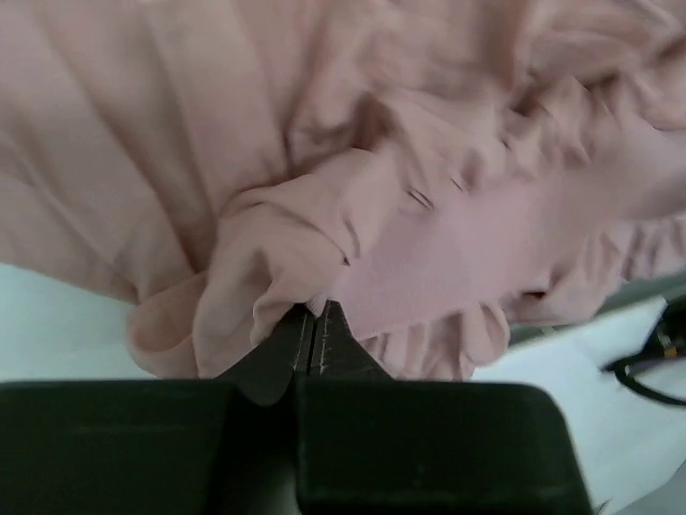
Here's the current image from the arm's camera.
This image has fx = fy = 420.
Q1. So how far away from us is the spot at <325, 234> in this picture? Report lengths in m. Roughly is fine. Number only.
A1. 0.12

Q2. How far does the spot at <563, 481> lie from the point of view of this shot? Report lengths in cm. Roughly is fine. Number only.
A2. 3

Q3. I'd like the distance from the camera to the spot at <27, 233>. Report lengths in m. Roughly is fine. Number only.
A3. 0.14

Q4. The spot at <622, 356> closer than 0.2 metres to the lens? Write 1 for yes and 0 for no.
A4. 0

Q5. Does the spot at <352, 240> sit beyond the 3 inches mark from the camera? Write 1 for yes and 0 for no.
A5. 1

